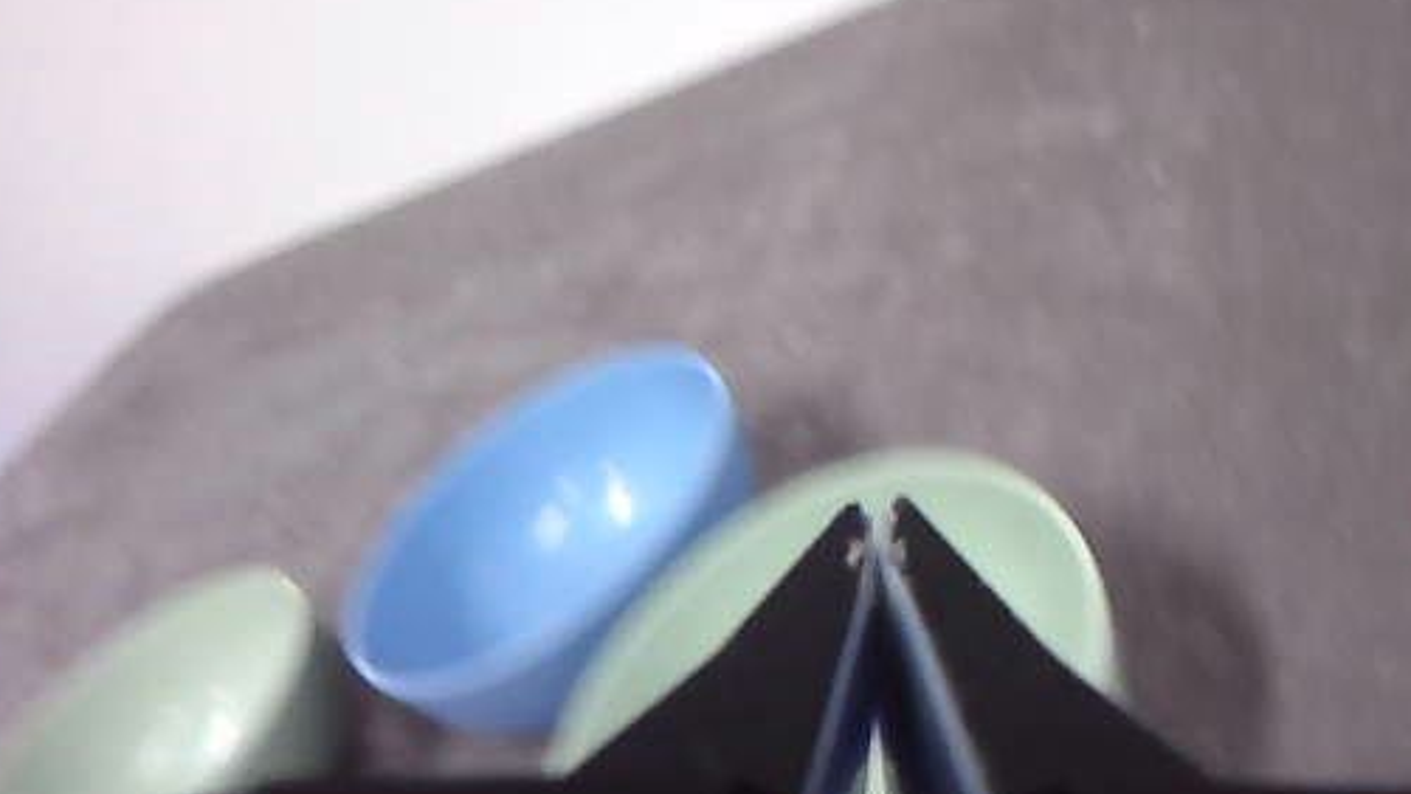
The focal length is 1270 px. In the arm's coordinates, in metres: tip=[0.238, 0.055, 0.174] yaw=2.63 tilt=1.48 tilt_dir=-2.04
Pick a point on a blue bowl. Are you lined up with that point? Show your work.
Blue bowl: at (550, 533)
Going straight down, the gripper lands: below the image
Gap right in the image ≈ -0.191 m
Gap up in the image ≈ 0.262 m
Image right, in the arm's axes = (cos(yaw), sin(yaw)) = (cos(2.63), sin(2.63)) = (-0.872, 0.490)
Image up, in the arm's axes = (-sin(yaw), cos(yaw)) = (-0.490, -0.872)
Move = gap right * image right + gap up * image up = -0.191 * (-0.872, 0.490) + 0.262 * (-0.490, -0.872) = (0.038, -0.322) m
Goal = tip + move = (0.238, 0.055) + (0.038, -0.322) = (0.276, -0.267) m
Distance to move = sqrt(0.038^2 + (-0.322)^2) = 0.324 m
Lined up (within 0.02 m)? 0.324 >= 0.02, so no
